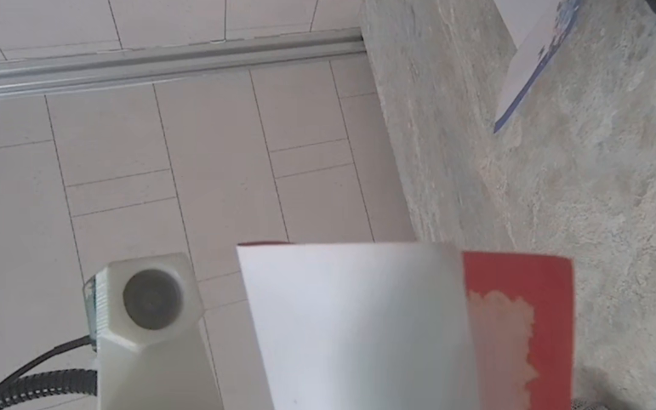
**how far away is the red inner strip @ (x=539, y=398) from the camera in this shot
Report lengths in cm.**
Around 8.2 cm

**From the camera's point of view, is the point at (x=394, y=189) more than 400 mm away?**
Yes

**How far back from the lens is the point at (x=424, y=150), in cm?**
Around 72.4 cm

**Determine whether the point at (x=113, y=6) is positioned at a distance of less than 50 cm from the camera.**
No

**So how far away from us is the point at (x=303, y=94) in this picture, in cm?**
Around 87.3 cm

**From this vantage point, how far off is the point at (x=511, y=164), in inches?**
Around 21.0 in

